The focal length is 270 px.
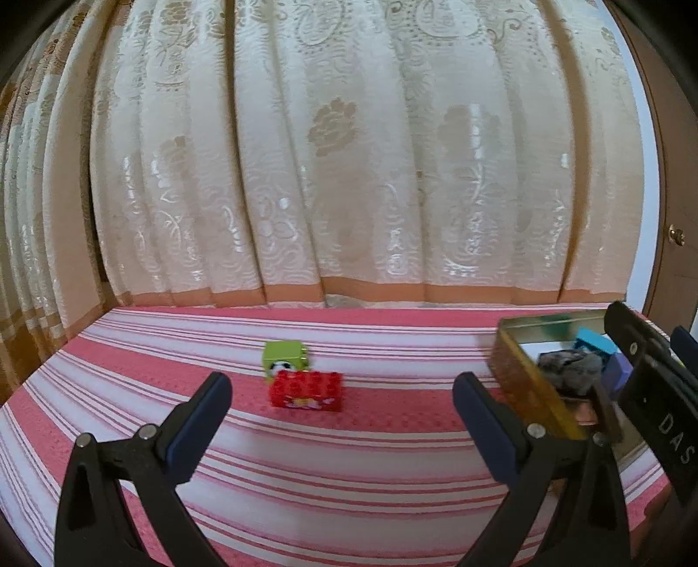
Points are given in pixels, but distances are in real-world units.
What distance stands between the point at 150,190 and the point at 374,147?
36.0 cm

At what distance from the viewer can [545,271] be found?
0.35 metres

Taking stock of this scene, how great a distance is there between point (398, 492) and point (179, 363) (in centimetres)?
27.9

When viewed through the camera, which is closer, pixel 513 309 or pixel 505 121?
pixel 505 121

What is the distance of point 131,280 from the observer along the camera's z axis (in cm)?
41.4

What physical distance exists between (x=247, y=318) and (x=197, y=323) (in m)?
0.09

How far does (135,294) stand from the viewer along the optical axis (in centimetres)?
42.9

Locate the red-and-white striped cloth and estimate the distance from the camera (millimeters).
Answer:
(349,458), 173 millimeters

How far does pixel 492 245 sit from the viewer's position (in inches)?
13.55

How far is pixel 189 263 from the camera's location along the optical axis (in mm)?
399

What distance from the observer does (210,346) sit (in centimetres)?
31.7

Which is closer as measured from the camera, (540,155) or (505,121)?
(505,121)

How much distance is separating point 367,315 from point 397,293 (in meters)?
0.06

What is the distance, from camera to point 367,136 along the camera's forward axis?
291mm

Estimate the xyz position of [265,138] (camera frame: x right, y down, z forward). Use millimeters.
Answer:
(-98, -205, 288)

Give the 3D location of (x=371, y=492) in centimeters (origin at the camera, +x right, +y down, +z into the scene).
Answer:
(2.0, 13.1, 14.5)

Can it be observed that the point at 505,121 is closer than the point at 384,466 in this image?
No

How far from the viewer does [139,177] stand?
0.32 m
